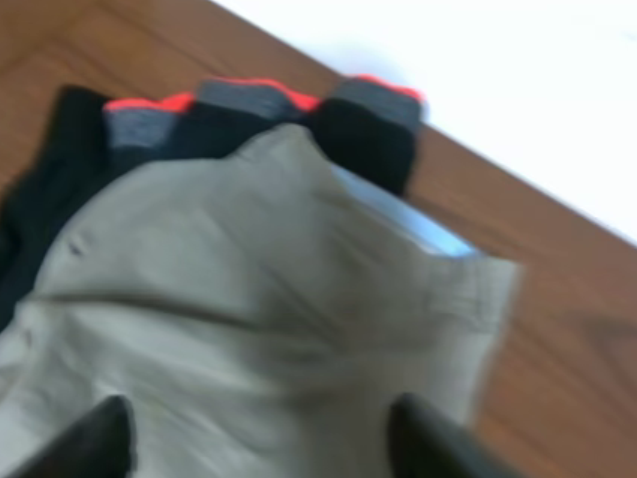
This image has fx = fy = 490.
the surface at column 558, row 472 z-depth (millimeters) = 343
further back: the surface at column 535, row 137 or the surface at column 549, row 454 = surface at column 535, row 137
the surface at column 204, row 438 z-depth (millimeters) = 259
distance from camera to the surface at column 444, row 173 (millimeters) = 444
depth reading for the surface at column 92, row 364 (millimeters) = 260
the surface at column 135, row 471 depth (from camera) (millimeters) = 245
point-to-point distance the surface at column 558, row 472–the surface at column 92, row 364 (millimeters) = 312
